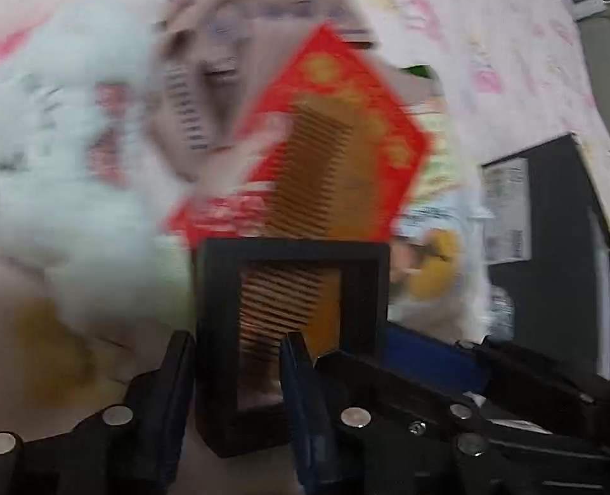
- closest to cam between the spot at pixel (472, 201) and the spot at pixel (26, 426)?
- The spot at pixel (26, 426) is closer to the camera.
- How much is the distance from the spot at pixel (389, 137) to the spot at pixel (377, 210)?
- Roughly 3.7cm in a straight line.
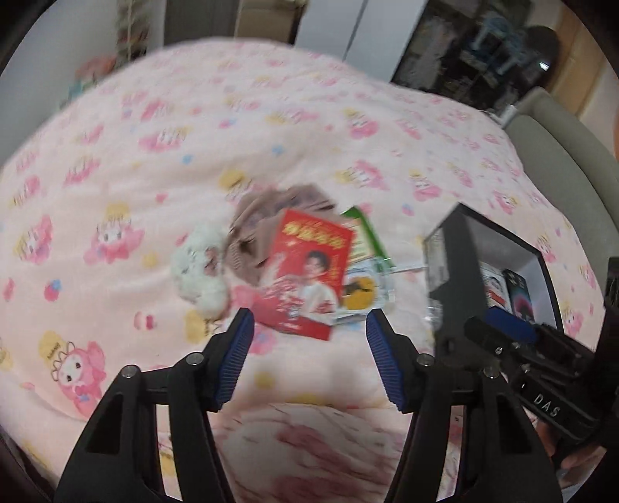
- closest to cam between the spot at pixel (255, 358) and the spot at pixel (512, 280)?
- The spot at pixel (255, 358) is closer to the camera.
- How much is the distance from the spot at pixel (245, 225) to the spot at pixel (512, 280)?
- Roughly 48.9cm in a straight line.
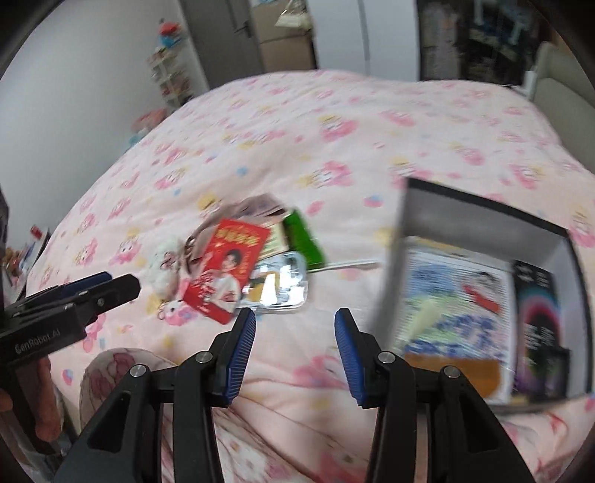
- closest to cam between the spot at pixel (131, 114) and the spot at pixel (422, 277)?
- The spot at pixel (422, 277) is closer to the camera.
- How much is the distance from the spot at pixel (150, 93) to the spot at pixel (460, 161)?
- Roughly 256.6cm in a straight line.
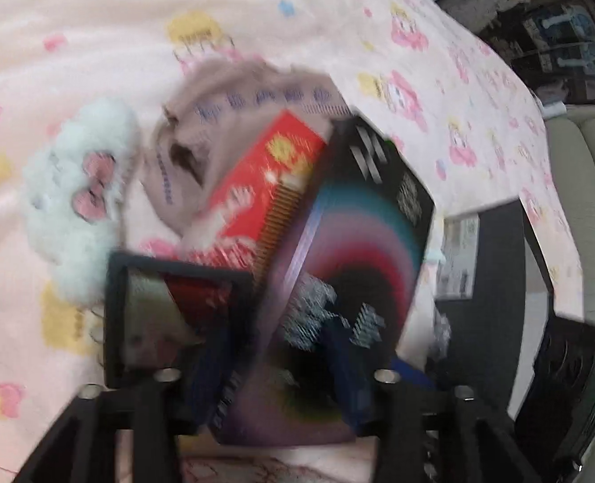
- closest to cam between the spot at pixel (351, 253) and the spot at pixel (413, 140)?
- The spot at pixel (351, 253) is closer to the camera.
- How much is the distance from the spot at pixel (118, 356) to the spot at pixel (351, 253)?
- Roughly 12.7cm in a straight line.
